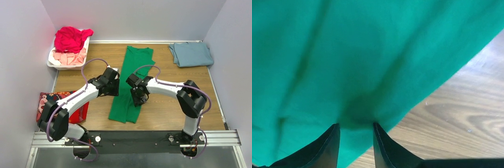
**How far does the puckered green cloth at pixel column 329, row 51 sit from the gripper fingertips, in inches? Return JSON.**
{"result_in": 2.6}

